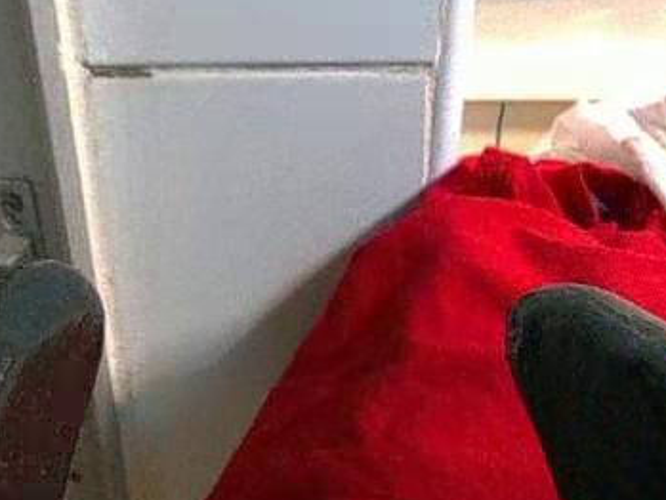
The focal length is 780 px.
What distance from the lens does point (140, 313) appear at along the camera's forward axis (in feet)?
1.10

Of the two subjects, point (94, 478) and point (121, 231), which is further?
point (94, 478)

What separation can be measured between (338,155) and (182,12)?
3.08 inches

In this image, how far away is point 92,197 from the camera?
30.1 centimetres

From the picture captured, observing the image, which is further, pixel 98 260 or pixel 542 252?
pixel 98 260

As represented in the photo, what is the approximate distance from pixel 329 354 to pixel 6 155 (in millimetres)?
144

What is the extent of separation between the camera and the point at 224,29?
10.67 inches

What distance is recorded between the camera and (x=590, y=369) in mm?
88

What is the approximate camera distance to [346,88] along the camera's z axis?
11.17 inches

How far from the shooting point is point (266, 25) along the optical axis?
0.889 feet

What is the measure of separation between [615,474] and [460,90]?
216mm

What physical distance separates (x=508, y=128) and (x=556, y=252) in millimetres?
337

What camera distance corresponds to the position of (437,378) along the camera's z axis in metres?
0.22

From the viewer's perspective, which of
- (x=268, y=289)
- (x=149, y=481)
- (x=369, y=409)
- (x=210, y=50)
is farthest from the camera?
(x=149, y=481)

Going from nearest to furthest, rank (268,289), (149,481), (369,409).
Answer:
(369,409), (268,289), (149,481)

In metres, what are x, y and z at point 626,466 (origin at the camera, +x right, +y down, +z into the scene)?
(0.029, 0.021, 0.081)

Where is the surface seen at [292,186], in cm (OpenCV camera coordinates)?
(-1.6, -2.5, 30.4)

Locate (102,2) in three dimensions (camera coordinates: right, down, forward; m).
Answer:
(-0.081, -0.087, 0.265)

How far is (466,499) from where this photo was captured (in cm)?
20.2

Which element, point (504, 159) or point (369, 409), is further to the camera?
point (504, 159)

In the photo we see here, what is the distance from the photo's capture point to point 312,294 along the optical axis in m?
0.33

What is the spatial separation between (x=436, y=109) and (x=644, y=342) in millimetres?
215

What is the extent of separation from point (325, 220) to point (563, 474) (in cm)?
22.2
